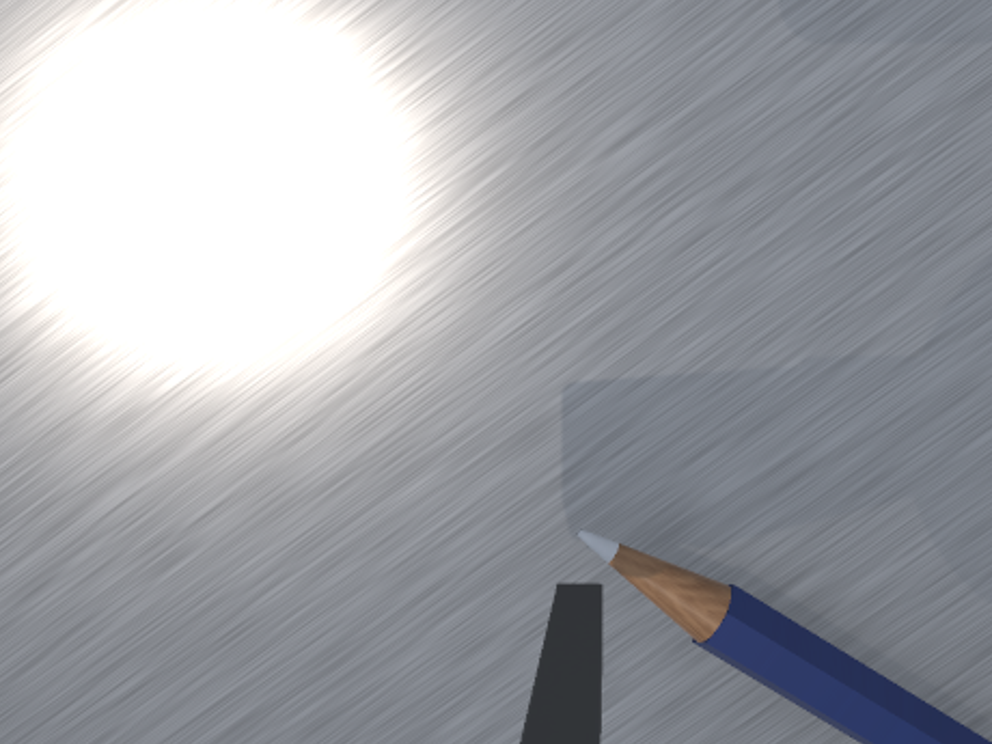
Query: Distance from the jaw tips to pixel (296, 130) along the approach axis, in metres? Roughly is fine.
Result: 0.03 m
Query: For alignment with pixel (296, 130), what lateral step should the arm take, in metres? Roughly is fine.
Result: 0.07 m to the left
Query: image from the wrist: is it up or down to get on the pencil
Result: down
